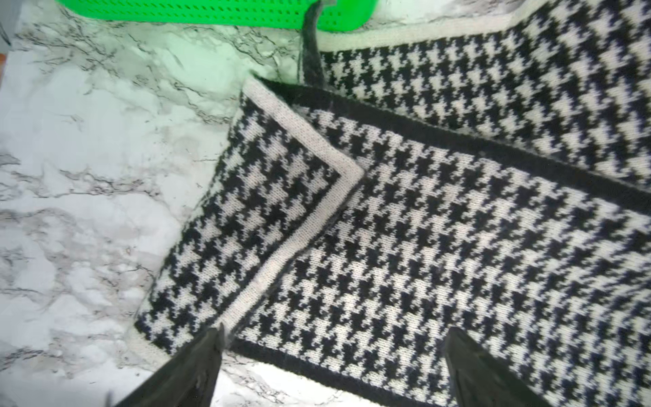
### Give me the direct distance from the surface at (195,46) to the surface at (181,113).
6.5 cm.

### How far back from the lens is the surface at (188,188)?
21.7 cm.

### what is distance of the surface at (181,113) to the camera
22.2 cm.

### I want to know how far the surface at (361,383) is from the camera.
19.9 cm.

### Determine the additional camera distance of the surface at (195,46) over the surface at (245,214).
3.6 cm.

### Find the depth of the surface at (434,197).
19.7 cm.

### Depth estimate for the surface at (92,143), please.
22.0 cm.

